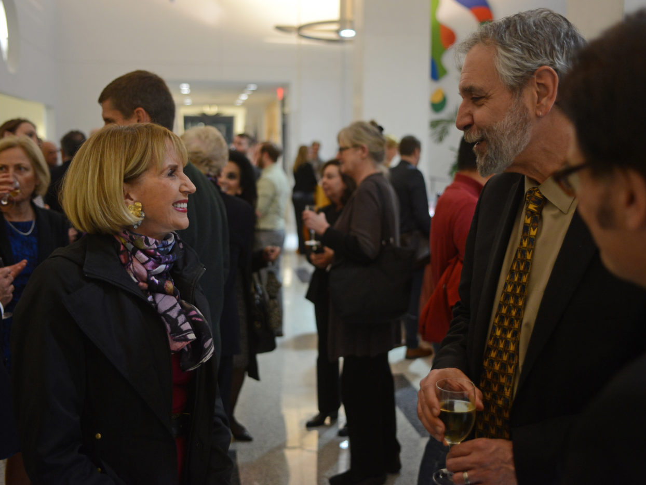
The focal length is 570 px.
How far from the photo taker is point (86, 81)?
11.3m

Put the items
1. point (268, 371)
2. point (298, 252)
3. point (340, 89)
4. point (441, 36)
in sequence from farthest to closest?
1. point (340, 89)
2. point (298, 252)
3. point (441, 36)
4. point (268, 371)

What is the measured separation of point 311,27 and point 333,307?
9.16 metres

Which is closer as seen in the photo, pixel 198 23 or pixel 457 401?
pixel 457 401

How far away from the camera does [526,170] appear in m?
1.42

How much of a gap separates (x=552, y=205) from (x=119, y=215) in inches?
42.4

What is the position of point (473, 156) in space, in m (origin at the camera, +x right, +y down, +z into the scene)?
(0.72, -0.41, 2.72)

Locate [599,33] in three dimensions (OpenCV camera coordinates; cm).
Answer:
(32, -24, 66)

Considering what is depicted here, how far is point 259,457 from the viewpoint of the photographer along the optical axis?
129 inches

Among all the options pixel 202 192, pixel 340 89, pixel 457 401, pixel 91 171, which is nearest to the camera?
pixel 457 401

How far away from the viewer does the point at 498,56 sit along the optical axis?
142cm

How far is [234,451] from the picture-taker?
131 inches

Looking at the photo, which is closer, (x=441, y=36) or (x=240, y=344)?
(x=240, y=344)

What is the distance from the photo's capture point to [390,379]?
3.04 metres

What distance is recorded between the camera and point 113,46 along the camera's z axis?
11547mm

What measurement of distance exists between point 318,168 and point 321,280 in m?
7.56

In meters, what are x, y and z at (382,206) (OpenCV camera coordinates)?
(0.32, -0.19, 3.02)

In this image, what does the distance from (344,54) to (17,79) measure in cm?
717

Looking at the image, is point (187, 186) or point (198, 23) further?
point (198, 23)

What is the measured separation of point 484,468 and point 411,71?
284 inches

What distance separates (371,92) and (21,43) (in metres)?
5.09

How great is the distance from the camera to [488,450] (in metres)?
1.18

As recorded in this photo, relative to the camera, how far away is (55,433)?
1288mm
